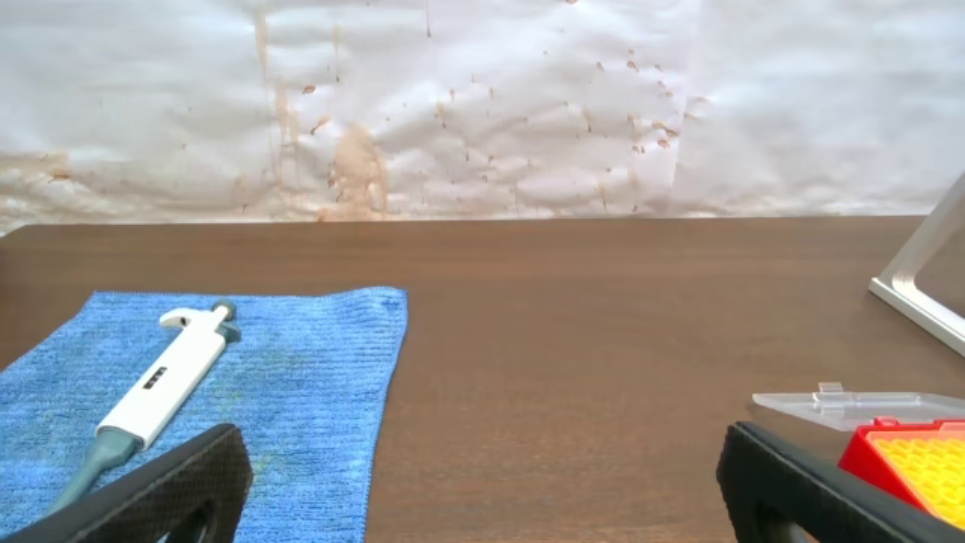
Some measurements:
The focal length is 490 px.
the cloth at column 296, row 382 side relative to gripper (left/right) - Left.
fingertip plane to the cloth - 20.1 cm.
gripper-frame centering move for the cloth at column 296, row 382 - Left: 14.0 cm; down: 15.4 cm.
